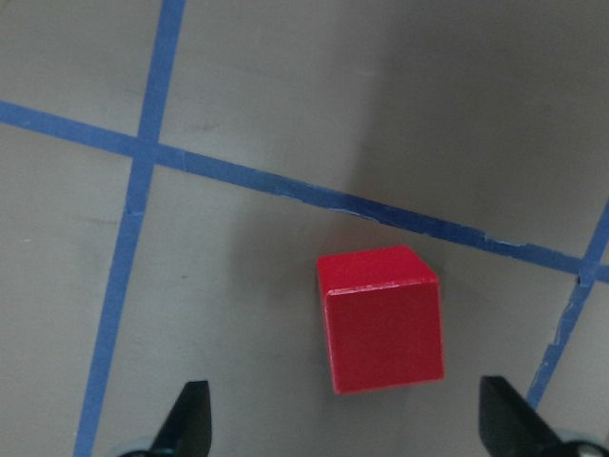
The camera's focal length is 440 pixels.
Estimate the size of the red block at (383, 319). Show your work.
Actual span ~ 6.3 cm
Endpoints: (374, 249), (392, 386)
Span in pixels = sqrt((392 - 374)**2 + (386 - 249)**2) = 138 px
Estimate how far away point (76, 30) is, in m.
0.185
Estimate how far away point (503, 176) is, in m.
0.213
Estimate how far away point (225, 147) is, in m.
0.201
